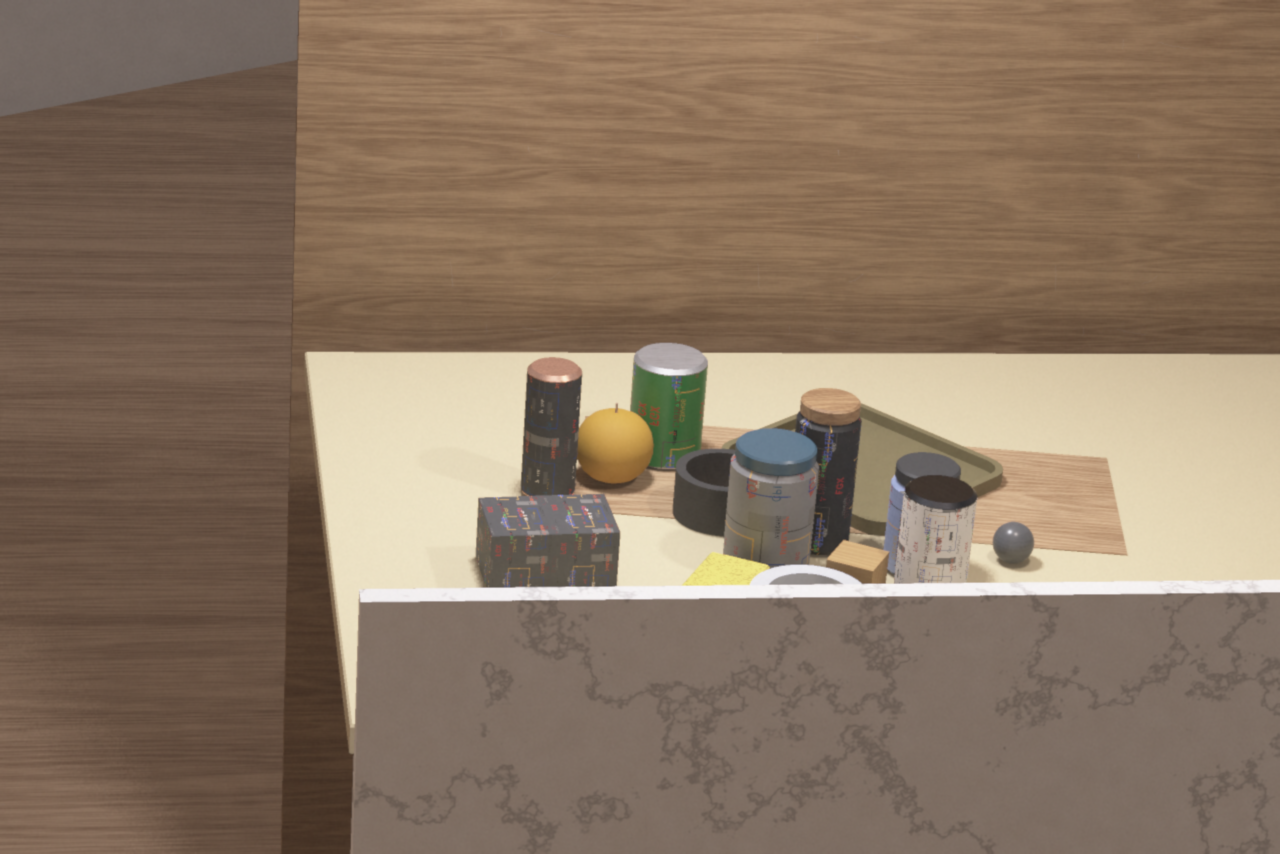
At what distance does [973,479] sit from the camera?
307.5cm

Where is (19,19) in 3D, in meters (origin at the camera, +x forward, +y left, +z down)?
(6.203, 1.253, -0.823)

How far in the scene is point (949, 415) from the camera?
322.3cm

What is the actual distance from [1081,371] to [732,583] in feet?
2.41

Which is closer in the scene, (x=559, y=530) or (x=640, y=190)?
(x=559, y=530)

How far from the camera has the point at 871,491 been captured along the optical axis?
9.953ft

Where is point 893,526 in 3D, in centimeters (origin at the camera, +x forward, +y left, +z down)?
(285.9, -23.6, 9.3)

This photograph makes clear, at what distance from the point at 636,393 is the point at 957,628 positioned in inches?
28.35

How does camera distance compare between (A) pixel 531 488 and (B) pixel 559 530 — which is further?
(A) pixel 531 488

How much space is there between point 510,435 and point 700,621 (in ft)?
2.59

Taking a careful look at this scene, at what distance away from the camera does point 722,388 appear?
3247 mm

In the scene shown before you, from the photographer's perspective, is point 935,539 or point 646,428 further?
point 646,428

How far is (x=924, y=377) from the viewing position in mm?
3310

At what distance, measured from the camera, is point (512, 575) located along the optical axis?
2785 mm

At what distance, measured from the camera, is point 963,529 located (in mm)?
2764

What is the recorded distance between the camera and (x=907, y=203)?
11.041 feet

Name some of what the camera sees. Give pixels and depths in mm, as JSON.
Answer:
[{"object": "can", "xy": [670, 399], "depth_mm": 3015}]

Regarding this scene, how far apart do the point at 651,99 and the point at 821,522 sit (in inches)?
23.80
